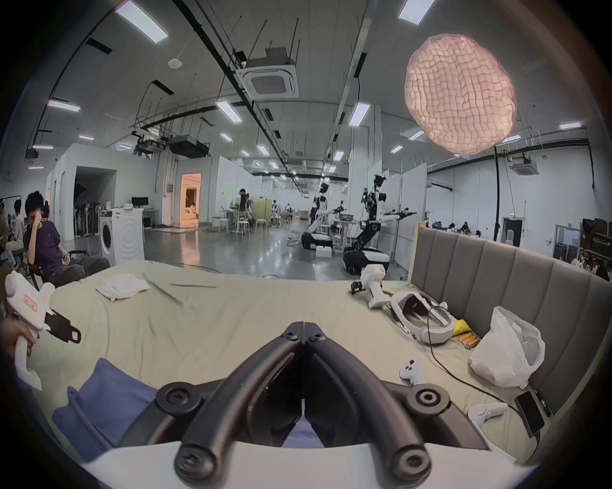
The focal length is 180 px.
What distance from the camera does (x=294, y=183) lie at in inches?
277.19

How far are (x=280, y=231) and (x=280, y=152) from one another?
3780mm

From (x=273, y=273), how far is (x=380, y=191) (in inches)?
77.66

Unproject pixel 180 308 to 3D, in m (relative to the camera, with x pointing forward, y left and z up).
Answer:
(0.540, 0.467, -0.239)

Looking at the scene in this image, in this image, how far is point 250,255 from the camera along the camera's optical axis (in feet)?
10.781

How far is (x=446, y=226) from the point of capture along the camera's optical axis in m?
6.873

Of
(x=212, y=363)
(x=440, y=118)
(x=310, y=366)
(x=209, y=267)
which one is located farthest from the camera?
(x=209, y=267)

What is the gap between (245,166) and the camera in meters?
7.137

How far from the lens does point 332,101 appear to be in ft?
15.876

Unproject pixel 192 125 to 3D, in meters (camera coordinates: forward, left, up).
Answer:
(5.012, 4.333, 4.526)

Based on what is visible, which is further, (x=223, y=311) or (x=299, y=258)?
(x=299, y=258)

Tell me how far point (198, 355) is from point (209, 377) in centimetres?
8.4

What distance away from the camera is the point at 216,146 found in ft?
20.462

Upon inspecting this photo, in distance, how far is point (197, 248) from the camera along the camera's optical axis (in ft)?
11.299

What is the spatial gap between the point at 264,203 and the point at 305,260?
14.144 ft

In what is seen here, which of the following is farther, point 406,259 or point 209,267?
point 406,259

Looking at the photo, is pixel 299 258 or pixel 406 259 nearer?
pixel 406 259

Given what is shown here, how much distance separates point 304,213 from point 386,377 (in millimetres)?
7023

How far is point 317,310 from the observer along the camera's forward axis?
2.229 feet

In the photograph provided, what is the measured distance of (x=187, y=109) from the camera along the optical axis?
4159mm

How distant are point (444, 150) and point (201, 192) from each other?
1009.3 centimetres

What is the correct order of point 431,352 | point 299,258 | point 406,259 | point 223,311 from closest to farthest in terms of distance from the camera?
1. point 431,352
2. point 223,311
3. point 406,259
4. point 299,258

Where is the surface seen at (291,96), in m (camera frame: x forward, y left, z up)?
(2.831, 0.302, 2.961)
